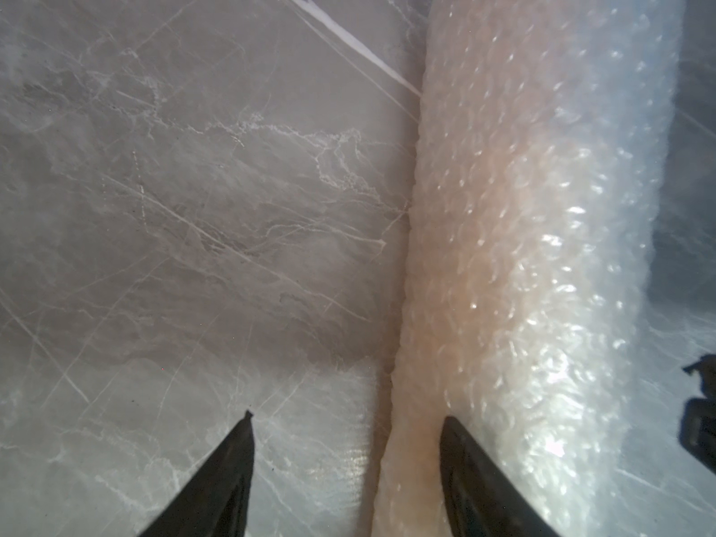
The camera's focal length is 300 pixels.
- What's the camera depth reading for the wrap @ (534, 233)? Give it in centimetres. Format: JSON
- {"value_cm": 9.3}
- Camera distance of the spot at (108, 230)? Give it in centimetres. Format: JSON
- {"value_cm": 15.2}
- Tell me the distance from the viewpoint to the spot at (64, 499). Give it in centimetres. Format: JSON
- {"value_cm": 15.1}
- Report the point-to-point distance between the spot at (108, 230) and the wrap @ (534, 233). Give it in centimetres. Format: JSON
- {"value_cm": 19.2}
